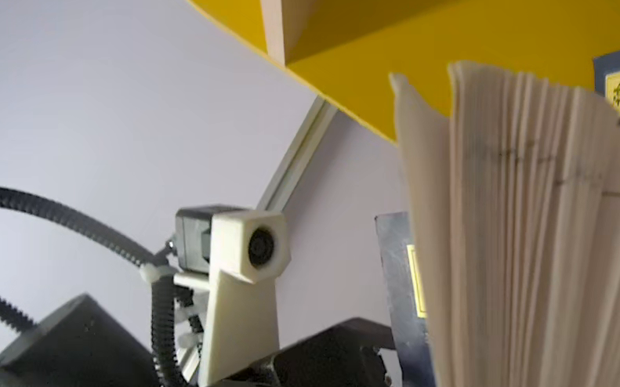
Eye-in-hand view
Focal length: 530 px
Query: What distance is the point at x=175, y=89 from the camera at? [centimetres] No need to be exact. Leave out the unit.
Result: 76
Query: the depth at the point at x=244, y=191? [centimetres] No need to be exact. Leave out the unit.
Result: 75
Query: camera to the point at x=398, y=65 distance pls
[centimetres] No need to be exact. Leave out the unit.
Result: 40
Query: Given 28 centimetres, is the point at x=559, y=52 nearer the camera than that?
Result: no
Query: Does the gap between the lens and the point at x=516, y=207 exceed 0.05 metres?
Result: yes
